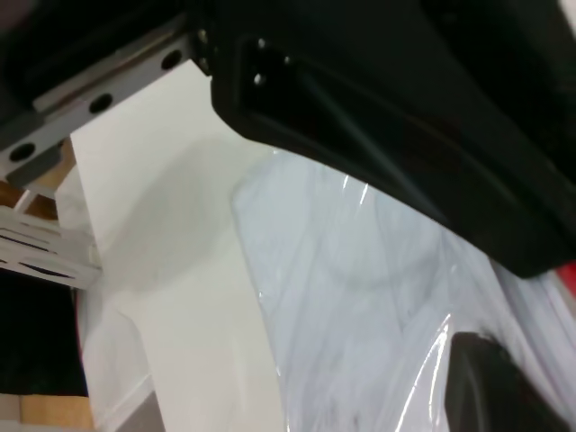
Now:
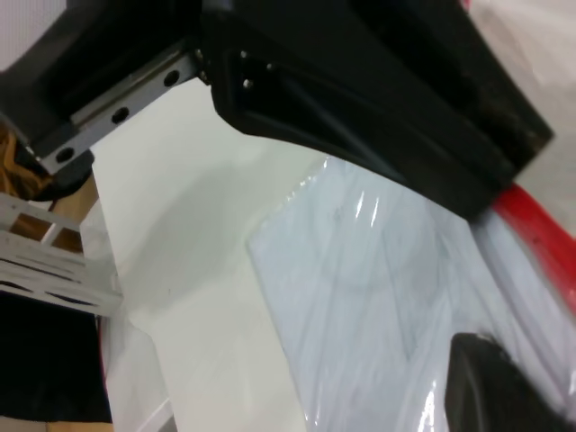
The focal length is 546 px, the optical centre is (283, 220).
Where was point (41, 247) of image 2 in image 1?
[15, 214]
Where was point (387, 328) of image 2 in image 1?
[400, 331]
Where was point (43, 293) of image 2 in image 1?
[17, 264]
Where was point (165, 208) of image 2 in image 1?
[150, 183]
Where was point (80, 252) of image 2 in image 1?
[55, 220]
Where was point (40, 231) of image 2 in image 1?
[13, 197]
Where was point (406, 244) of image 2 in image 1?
[423, 239]
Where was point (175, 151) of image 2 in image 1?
[161, 121]
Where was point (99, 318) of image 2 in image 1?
[75, 290]
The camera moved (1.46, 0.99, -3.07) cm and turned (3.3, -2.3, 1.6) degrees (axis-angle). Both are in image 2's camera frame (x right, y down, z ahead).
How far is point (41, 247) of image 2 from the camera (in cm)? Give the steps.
Match in image 1: (15, 214)
Lens distortion: small
Corrected for the turn = (15, 214) rotated by (-3.3, 2.3, -1.6) degrees = (42, 252)
Shift in y = 252 - 247 = 5 px, too small to triangulate
Estimated depth ≈ 100.2 cm
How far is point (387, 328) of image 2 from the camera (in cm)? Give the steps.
Match in image 1: (400, 331)
Lens distortion: small
Corrected for the turn = (400, 331) rotated by (-3.3, 2.3, -1.6) degrees = (428, 362)
Shift in x = 428 - 387 = 41 px
Pixels from centre = 428 - 283 = 145 px
Depth = (focal length * move right - pixels from centre * move ahead) / shift = (546 * 1.46 - 145 * (-3.07)) / 41 = (797.16 - (-445.15)) / 41 = 1242.31 / 41 = 30.3 cm
